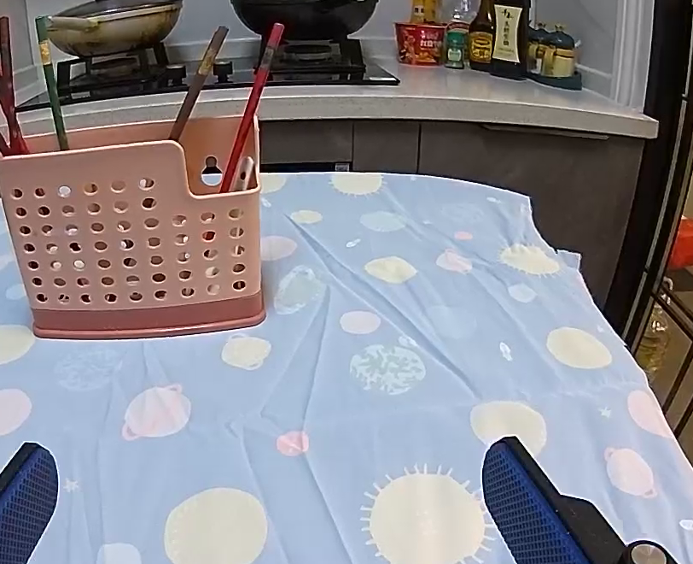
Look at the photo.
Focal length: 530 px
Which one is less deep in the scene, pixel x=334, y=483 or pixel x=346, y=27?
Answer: pixel x=334, y=483
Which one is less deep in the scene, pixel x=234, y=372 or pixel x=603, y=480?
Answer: pixel x=603, y=480
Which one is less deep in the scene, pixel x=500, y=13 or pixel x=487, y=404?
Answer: pixel x=487, y=404
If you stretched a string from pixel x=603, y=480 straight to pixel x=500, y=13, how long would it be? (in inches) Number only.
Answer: 44.3
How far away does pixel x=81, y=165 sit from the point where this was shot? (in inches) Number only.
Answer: 11.8
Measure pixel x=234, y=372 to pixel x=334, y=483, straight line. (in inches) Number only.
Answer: 4.4
